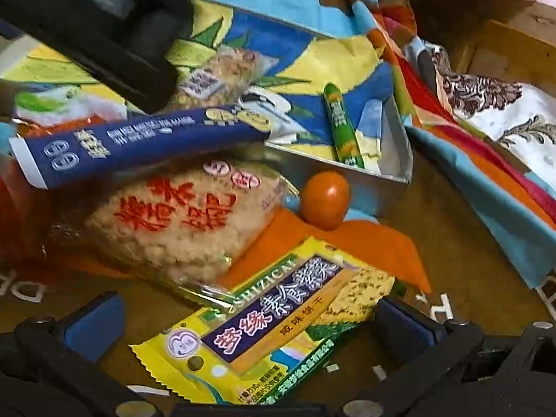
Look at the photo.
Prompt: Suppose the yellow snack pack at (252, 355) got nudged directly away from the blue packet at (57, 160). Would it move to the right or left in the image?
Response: right

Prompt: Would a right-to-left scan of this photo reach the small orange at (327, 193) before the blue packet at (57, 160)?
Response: yes

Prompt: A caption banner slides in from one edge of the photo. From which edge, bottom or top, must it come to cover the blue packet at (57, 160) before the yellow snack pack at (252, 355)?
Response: top

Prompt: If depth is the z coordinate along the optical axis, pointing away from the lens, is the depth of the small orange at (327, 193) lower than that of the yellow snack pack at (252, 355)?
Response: no

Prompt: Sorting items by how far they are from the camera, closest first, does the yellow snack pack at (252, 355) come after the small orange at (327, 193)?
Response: no

